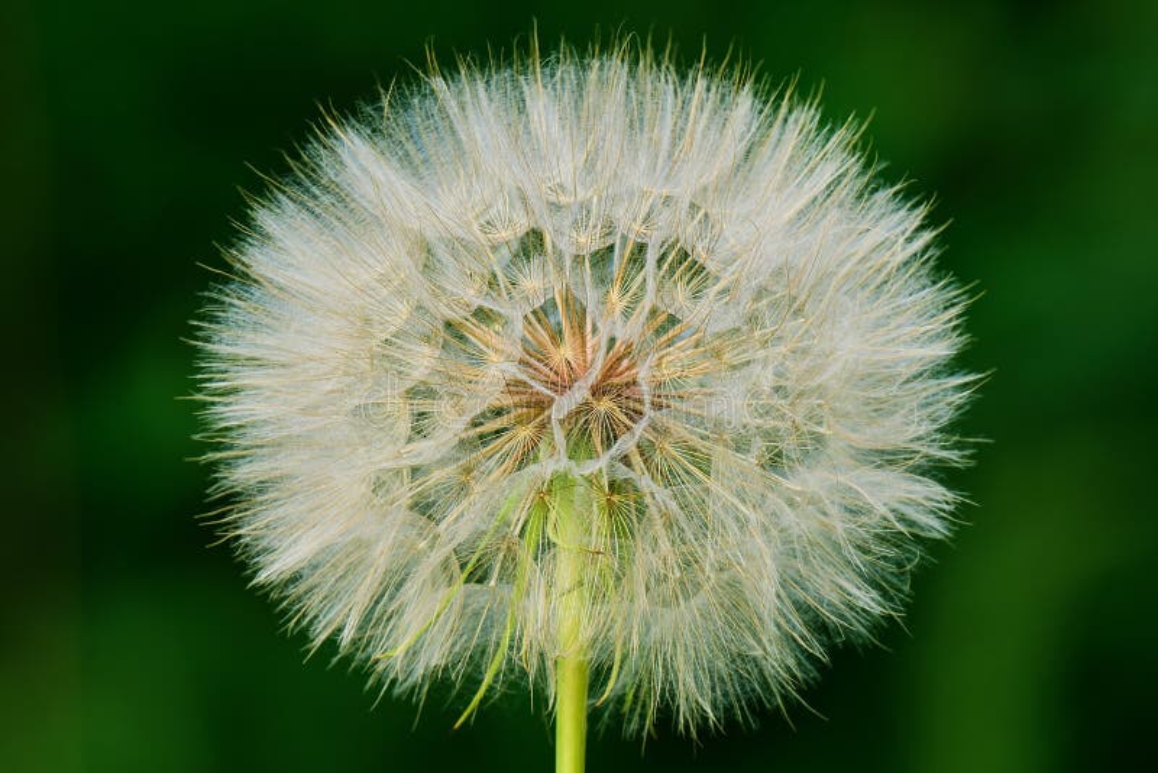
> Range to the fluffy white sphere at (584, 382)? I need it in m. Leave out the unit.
0.186
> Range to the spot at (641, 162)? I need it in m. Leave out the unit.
0.196
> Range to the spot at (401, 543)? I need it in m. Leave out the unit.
0.195
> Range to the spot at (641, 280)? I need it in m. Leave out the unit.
0.191
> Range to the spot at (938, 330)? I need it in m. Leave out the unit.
0.201
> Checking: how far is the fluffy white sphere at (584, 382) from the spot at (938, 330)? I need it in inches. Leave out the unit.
1.6
